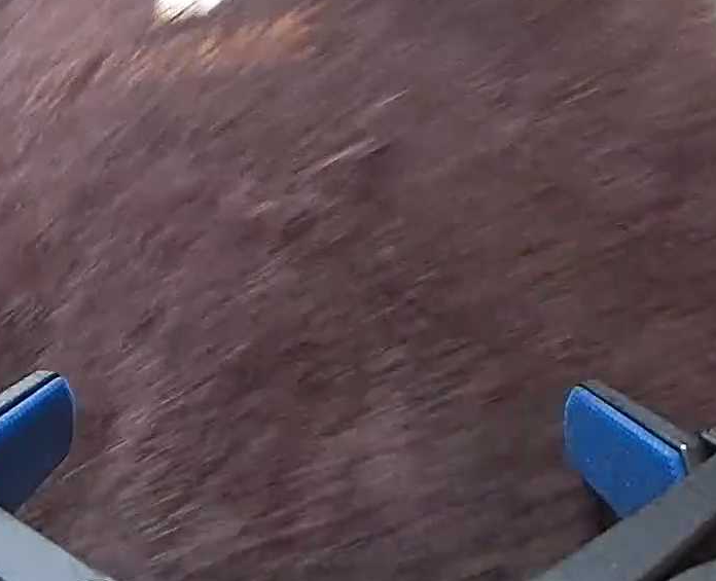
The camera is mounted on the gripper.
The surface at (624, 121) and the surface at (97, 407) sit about 6.7 inches from each other.
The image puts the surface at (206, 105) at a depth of 10.8 inches.
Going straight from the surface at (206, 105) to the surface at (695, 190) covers 6.9 inches.
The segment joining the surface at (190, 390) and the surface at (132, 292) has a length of 1.8 inches.
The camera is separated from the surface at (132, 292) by 8.9 inches.
